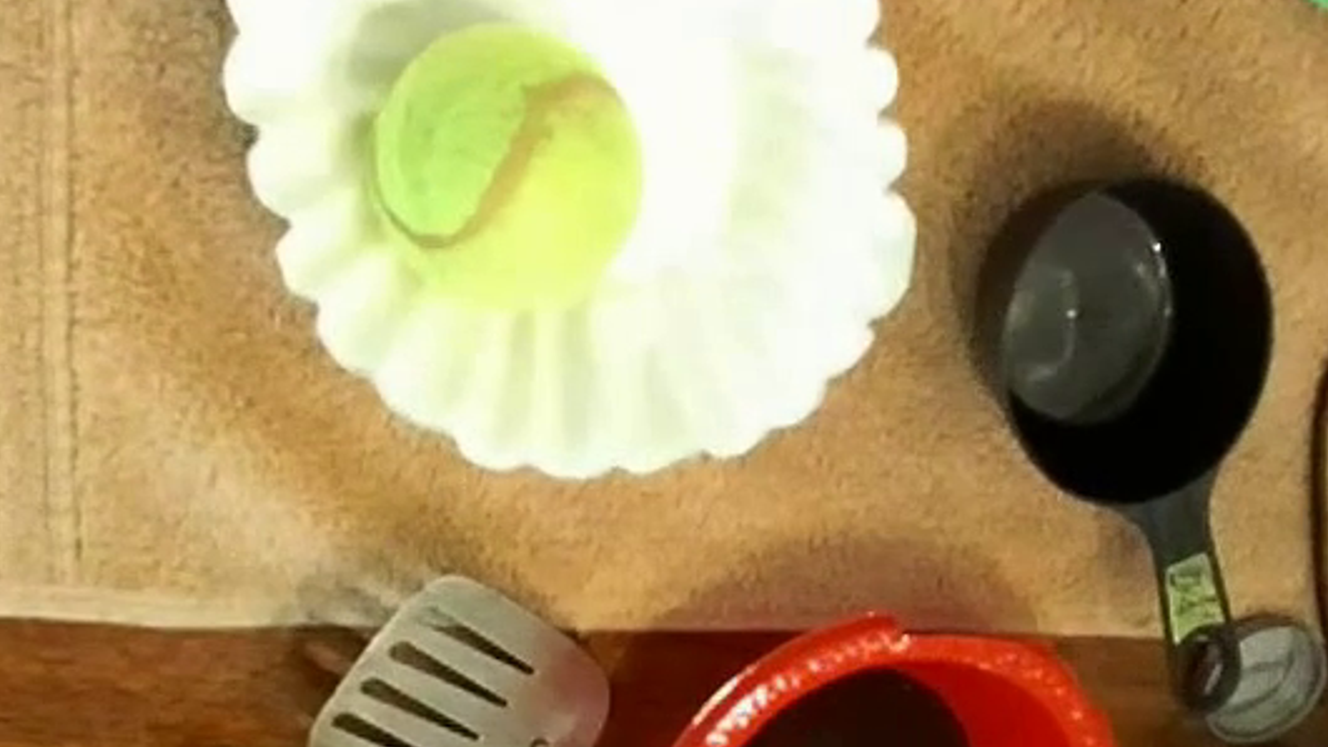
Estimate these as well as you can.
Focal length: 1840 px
<question>What distance is there between the black measuring cup at pixel (1128,274) and the tennis ball at pixel (504,124) (centimetres)? Just the number.</question>
<answer>20.0</answer>
<question>What would you say the width of the tennis ball is (centimetres)? Just the number.</question>
<answer>6.0</answer>
<question>how far away is the tennis ball from the camera in this shot
(in centimetres) Just the number.</question>
<answer>41.0</answer>
